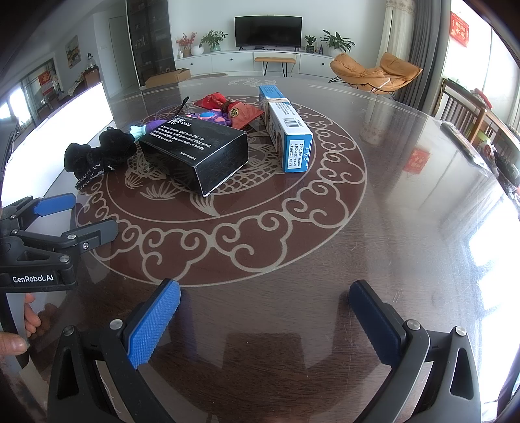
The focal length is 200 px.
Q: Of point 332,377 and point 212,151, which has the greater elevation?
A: point 212,151
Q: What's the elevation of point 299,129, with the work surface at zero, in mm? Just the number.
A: 41
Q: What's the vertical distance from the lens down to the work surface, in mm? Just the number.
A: 116
